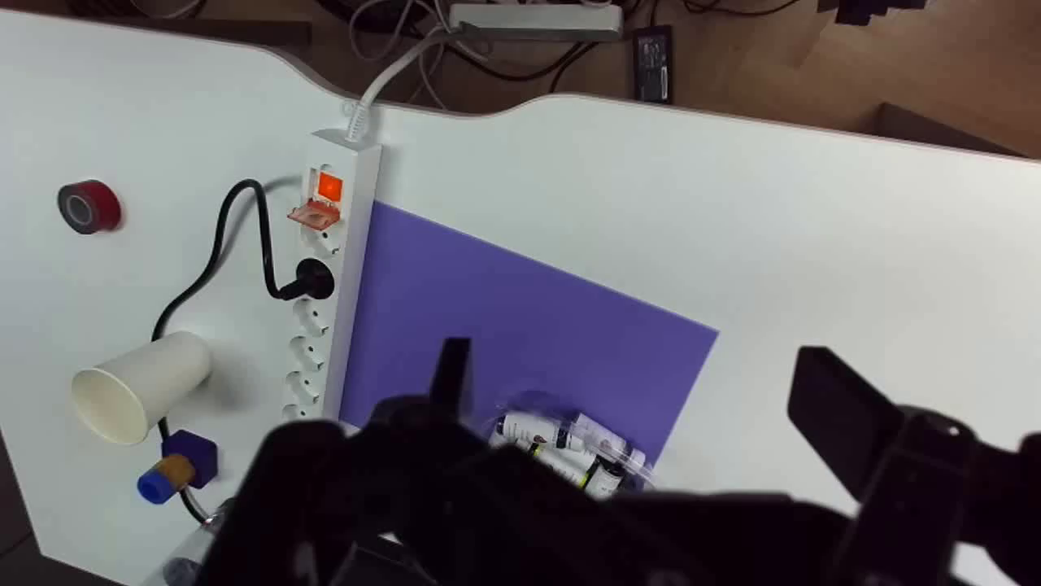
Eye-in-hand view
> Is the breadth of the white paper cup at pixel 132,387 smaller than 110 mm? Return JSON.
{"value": true}
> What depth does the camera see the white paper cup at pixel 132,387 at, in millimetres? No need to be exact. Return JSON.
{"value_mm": 574}
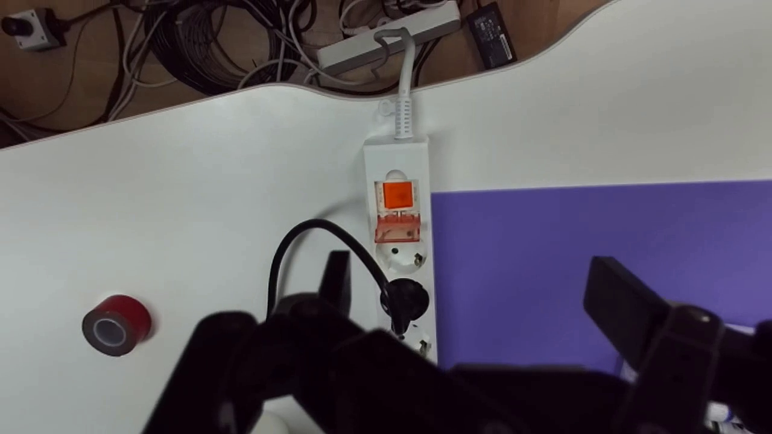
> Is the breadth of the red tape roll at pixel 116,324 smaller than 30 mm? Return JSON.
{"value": false}
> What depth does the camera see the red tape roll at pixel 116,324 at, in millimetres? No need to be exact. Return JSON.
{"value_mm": 406}
